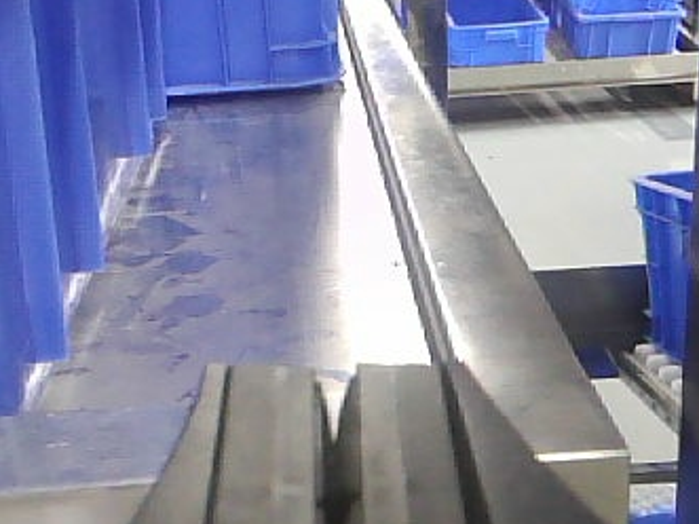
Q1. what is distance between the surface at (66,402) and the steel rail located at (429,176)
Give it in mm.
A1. That's roughly 190 millimetres.

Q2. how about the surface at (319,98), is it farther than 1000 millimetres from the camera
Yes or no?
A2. No

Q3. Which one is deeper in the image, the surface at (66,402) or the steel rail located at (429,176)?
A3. The more distant is the steel rail located at (429,176).

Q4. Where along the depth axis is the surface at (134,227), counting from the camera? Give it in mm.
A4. It's roughly 453 millimetres from the lens.

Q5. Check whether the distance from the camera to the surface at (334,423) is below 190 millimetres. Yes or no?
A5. Yes

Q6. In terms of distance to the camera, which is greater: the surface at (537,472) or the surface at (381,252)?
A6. The surface at (381,252), it's more distant.

